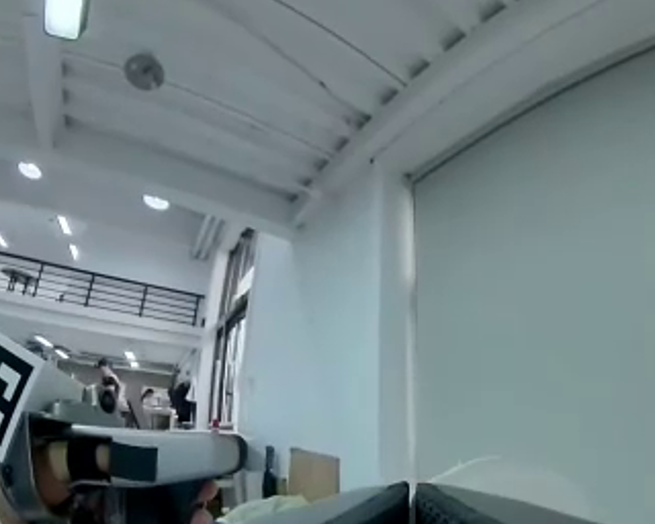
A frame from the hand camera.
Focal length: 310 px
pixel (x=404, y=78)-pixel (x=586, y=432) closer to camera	Pixel (x=586, y=432)
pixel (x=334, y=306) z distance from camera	1.71 metres
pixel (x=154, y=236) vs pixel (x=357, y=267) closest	Pixel (x=357, y=267)
